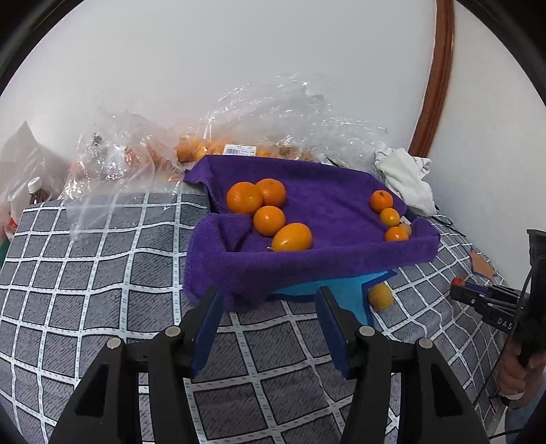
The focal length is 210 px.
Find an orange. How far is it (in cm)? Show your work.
Position in the image: (243, 198)
Opposite edges: (226, 197), (262, 197)
Span in pixels = 262 - 226 = 36 px
Real span ≈ 4.0 cm
Distance from the camera = focal length * real span / span in pixels = 210 * 4.0 / 36 = 23.3 cm
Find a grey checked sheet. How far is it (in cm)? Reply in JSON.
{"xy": [270, 383], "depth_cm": 11.0}
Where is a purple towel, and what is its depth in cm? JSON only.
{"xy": [228, 256], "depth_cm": 14.3}
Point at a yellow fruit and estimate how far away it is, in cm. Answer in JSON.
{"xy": [379, 295], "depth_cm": 17.2}
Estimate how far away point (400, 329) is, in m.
0.159
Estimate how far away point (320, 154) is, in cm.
39.5
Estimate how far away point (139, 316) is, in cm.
12.3
